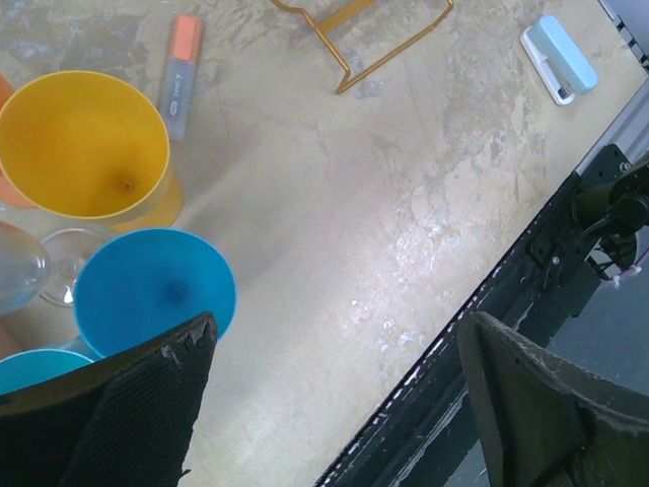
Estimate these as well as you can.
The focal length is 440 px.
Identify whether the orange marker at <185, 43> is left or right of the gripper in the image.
left
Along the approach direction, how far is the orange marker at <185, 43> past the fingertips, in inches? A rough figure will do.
13
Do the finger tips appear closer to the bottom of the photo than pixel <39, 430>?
no
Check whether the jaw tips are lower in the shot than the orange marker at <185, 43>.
yes
